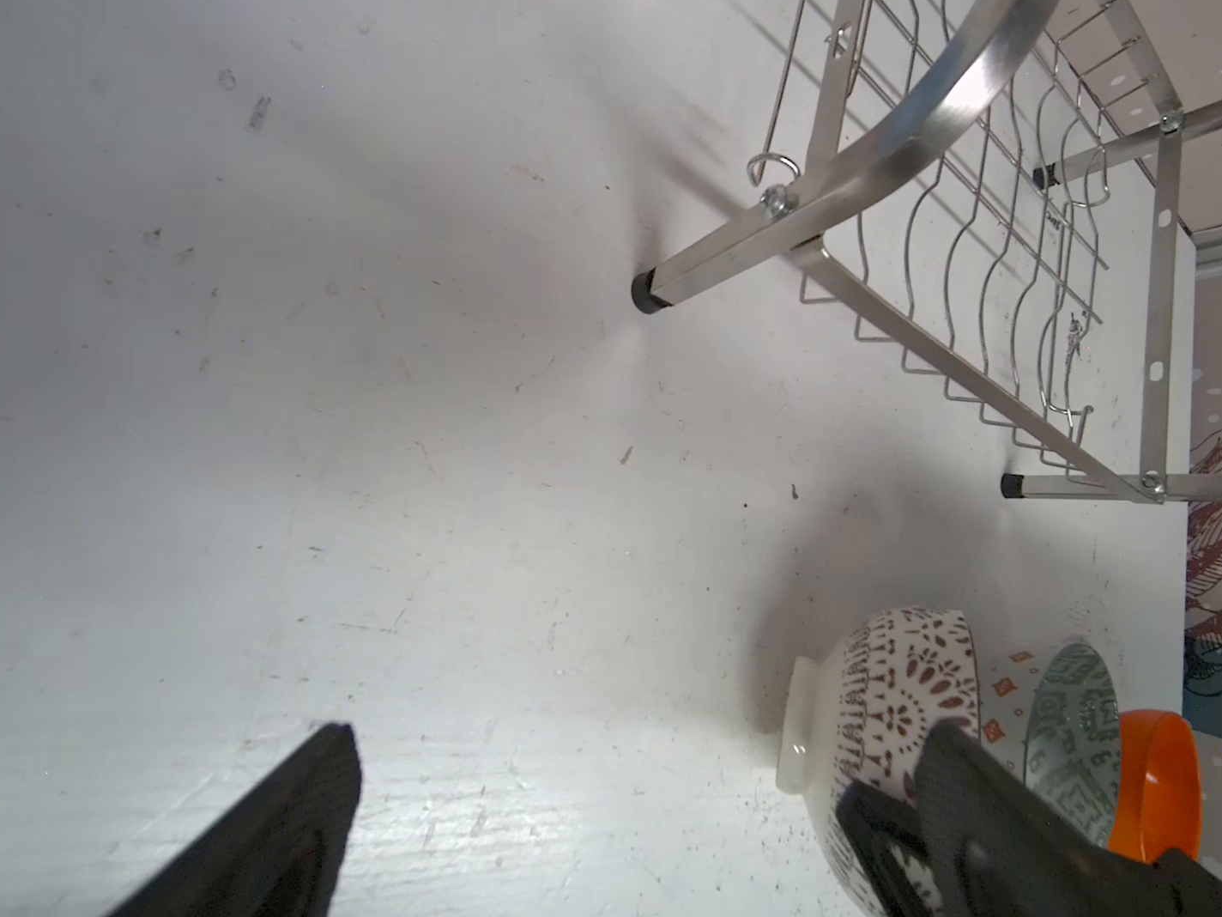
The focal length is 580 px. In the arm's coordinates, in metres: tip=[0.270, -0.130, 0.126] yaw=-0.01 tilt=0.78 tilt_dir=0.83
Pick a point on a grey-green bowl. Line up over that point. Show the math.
Grey-green bowl: at (1072, 735)
Spot straight below the gripper: (433, 611)
Offset right in the picture ≈ 0.374 m
Offset up in the picture ≈ -0.110 m
Picture right, in the arm's axes = (cos(yaw), sin(yaw)) = (cos(-0.01), sin(-0.01)) = (1.000, -0.010)
Picture up, in the arm's axes = (-sin(yaw), cos(yaw)) = (0.010, 1.000)
Move = offset right · picture right + offset up · picture up = 0.374 · (1.000, -0.010) + (-0.110) · (0.010, 1.000) = (0.373, -0.114) m
Target = tip + move = (0.270, -0.130) + (0.373, -0.114) = (0.643, -0.244) m
Length of the move = √(0.373² + (-0.114)²) = 0.390 m
Already lined up (within 0.02 m)? 0.390 ≥ 0.02, so no
